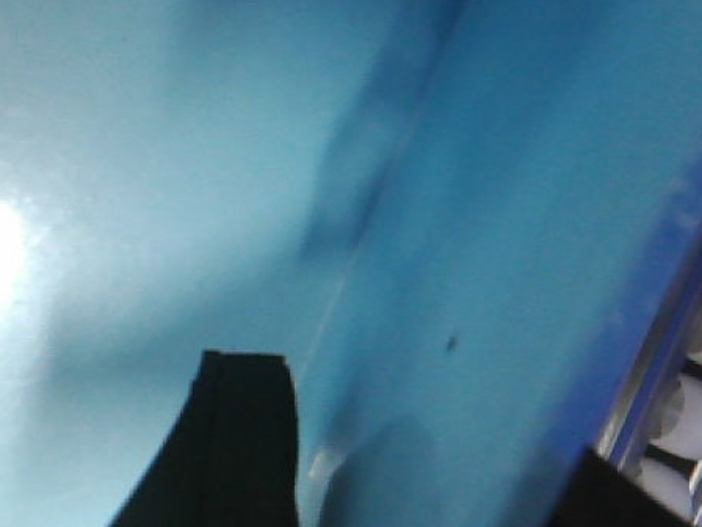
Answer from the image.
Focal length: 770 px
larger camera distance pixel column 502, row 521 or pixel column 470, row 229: pixel column 470, row 229
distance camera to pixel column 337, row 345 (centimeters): 15
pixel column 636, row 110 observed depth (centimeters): 6
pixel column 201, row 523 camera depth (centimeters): 7
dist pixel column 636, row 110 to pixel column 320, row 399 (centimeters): 9
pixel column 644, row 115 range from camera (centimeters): 6
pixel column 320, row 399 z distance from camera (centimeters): 14
